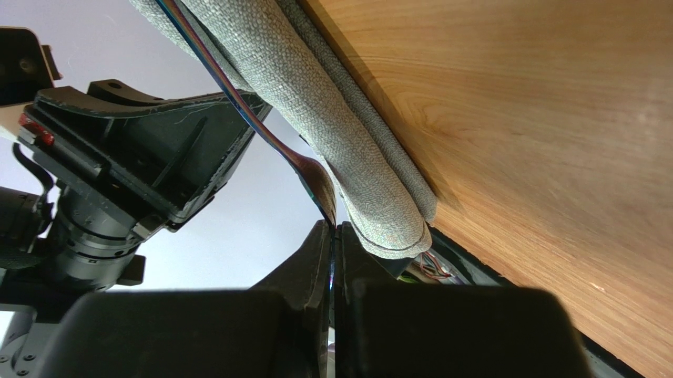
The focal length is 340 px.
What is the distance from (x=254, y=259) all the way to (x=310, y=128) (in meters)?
0.643

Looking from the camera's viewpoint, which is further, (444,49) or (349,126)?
(349,126)

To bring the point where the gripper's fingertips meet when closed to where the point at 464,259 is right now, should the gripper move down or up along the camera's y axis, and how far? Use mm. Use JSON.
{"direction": "down", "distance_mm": 49}

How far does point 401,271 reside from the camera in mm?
408

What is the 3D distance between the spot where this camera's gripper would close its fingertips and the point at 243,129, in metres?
0.078

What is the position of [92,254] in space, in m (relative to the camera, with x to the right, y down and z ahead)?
(-0.161, 0.045, 0.225)

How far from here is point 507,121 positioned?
0.067 meters

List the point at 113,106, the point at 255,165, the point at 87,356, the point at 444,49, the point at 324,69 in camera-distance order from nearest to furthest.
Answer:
the point at 87,356 → the point at 444,49 → the point at 324,69 → the point at 113,106 → the point at 255,165

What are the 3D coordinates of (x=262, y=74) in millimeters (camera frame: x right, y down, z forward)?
(-23, -38, 113)

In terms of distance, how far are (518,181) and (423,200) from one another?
7.9 cm

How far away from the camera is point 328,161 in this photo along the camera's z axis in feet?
0.446

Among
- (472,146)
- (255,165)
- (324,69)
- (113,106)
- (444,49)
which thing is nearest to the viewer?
(444,49)

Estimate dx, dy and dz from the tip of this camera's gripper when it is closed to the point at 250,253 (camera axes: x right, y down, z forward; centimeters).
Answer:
(-17.2, 12.1, 56.4)

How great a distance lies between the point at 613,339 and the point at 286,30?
0.617ft

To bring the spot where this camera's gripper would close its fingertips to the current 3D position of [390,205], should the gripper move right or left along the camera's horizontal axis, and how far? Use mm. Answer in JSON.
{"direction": "right", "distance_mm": 26}

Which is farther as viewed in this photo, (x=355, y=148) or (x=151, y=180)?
(x=151, y=180)

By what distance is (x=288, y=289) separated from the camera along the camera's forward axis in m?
0.076

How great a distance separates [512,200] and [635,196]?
4.6cm

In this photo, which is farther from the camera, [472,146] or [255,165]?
[255,165]

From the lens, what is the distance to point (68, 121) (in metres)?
0.180

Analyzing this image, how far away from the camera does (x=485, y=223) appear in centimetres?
15.1

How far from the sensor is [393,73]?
90 millimetres

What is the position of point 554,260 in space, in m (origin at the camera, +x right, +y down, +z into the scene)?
(0.079, 0.026, 0.119)

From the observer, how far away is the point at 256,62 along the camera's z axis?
11.0 centimetres

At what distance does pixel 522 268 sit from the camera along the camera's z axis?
0.546ft

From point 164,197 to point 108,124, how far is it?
5.0 cm

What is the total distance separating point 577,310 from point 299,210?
595mm
